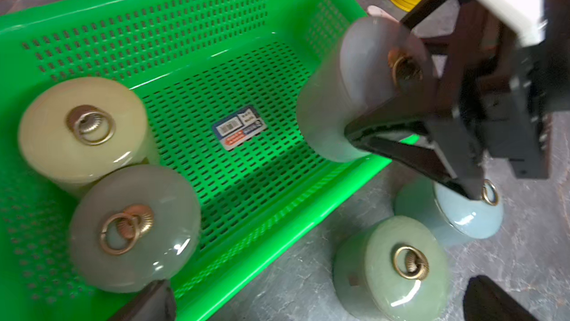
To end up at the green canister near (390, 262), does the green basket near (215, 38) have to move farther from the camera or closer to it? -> Closer
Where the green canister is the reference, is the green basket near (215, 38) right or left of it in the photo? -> Left
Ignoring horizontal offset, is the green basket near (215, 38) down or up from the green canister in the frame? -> Up
